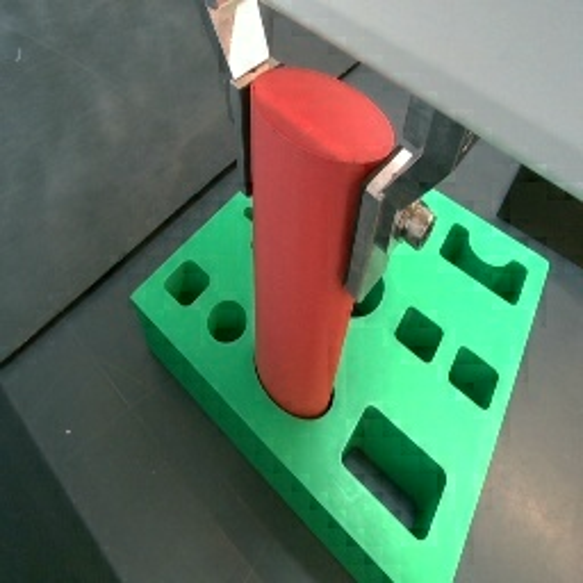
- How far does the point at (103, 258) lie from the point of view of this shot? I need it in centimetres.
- About 32.0 centimetres
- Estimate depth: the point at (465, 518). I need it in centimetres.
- About 19.2 centimetres
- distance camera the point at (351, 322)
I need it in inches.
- About 9.9 inches
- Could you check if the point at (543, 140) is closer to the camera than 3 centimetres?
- Nope
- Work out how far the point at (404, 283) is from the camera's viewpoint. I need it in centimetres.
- About 26.9 centimetres
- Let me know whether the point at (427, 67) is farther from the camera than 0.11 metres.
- Nope
